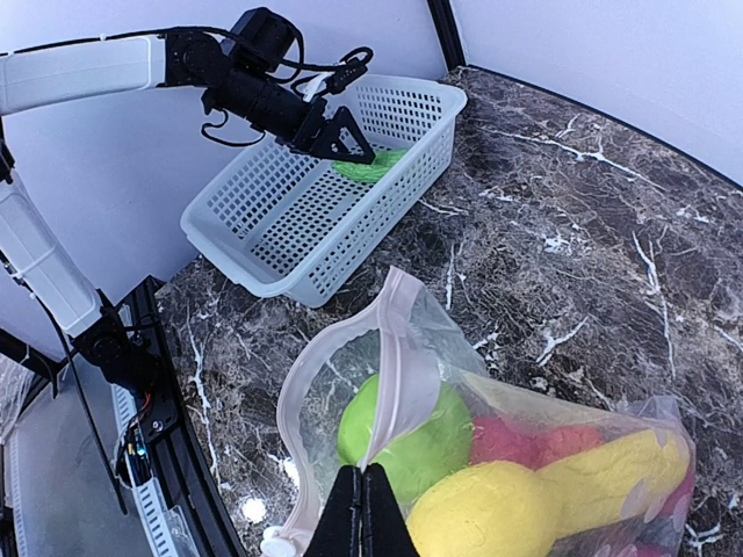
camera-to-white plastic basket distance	58.4 cm.
